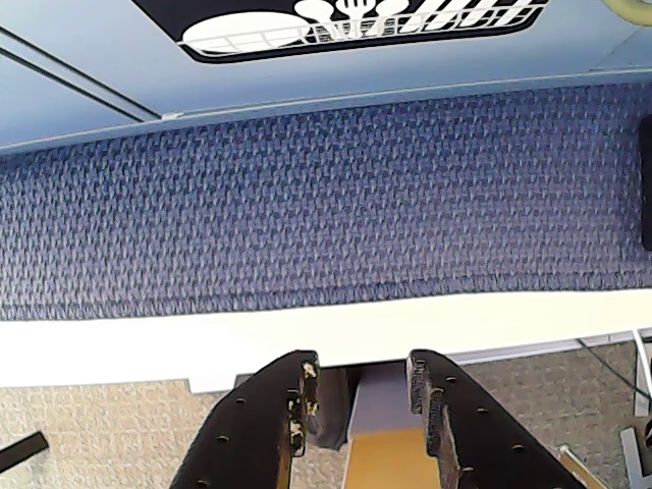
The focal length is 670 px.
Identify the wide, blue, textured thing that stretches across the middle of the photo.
It looks like a strip of woven carpet or matting.
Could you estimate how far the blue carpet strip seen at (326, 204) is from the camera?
12.9 inches.
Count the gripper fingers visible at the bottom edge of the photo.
Two gripper fingers.
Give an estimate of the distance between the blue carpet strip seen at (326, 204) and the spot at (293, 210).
0.6 inches.
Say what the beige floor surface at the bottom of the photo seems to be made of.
Carpet, probably textile fibre.
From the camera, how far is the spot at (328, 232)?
12.9 inches.
